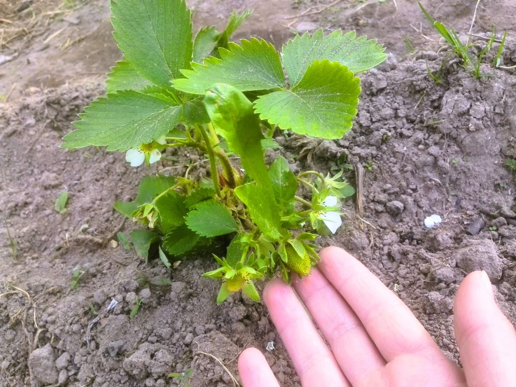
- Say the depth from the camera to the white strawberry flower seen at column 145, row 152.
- 31.1 cm.
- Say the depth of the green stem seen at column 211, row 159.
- 29.8 cm.
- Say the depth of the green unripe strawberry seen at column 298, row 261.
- 30.3 cm.
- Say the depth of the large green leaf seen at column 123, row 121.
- 29.0 cm.
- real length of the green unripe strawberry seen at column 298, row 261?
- 1.9 cm.
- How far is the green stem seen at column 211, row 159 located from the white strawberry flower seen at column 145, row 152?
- 3.7 cm.
